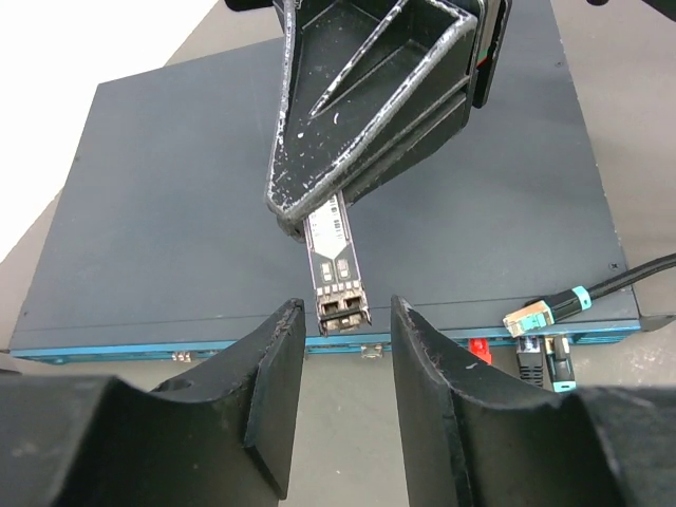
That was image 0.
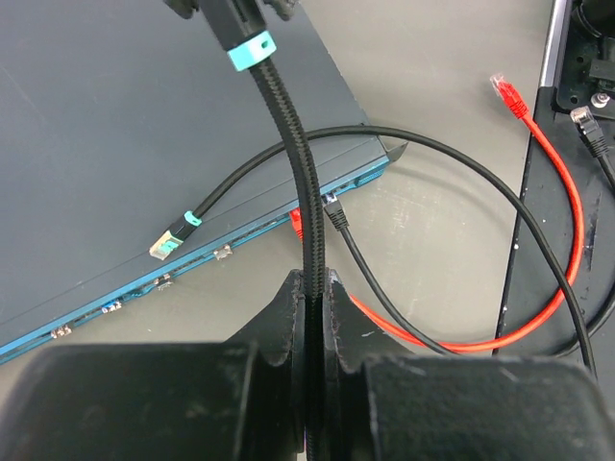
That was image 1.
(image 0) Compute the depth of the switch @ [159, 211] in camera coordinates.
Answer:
Around 34.4cm.
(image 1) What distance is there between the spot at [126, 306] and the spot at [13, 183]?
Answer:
Just about 13.0cm.
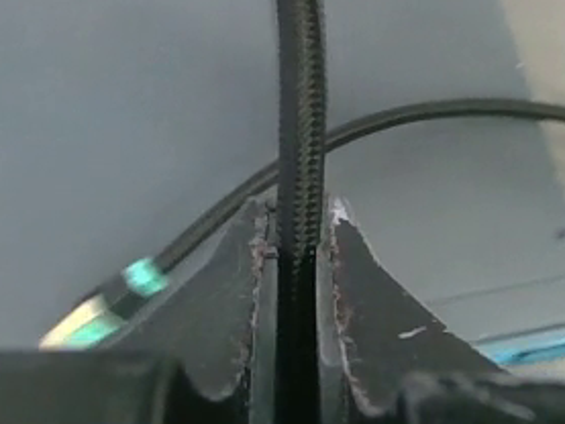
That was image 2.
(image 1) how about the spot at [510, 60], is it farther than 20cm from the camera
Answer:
yes
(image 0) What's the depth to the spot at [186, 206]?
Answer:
Roughly 33.8cm from the viewpoint.
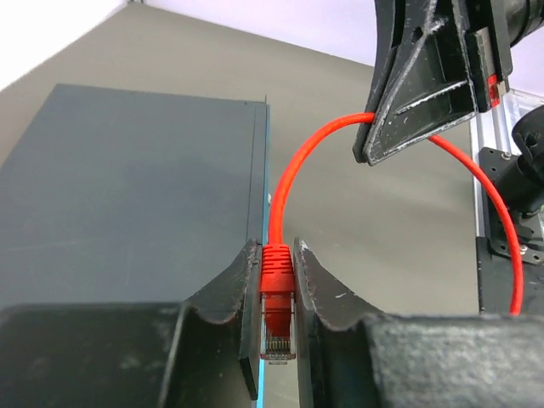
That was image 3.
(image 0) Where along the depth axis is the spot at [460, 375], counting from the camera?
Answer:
The camera is 7.9cm from the spot at [460, 375].
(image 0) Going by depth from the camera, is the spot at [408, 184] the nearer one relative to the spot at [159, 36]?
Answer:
yes
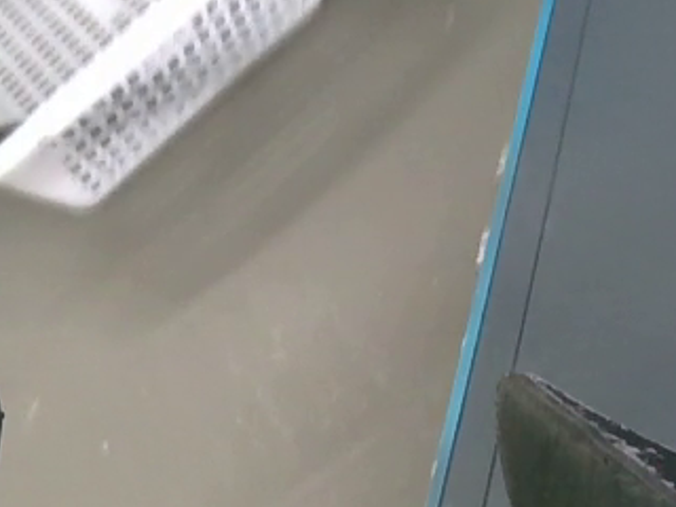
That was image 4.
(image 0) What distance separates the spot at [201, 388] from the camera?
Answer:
Maybe 7.1cm.
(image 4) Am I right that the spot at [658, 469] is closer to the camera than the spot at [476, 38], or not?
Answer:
yes
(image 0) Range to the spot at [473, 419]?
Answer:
The depth is 4.5cm.
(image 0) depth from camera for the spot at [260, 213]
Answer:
The camera is 31.4cm from the spot at [260, 213].
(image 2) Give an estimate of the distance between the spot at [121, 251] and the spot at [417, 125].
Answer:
My estimate is 11.7cm.
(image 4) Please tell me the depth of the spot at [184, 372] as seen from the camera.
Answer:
It's about 40.4cm away.
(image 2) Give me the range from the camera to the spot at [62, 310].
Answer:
The spot at [62, 310] sits about 28.4cm away.
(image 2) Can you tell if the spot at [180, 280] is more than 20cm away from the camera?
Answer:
yes
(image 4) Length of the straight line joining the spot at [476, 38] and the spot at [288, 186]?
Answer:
Around 12.4cm.
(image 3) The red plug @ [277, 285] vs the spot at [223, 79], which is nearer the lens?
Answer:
The red plug @ [277, 285] is closer to the camera.
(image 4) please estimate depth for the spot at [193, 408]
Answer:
Depth: 39.4cm.
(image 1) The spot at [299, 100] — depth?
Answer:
The spot at [299, 100] sits about 29.7cm away.
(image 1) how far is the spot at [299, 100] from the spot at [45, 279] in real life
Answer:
I get 23.7cm.
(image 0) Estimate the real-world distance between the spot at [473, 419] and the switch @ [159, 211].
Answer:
My estimate is 34.8cm.
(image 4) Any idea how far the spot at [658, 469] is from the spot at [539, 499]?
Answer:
Looks like 3.2cm.
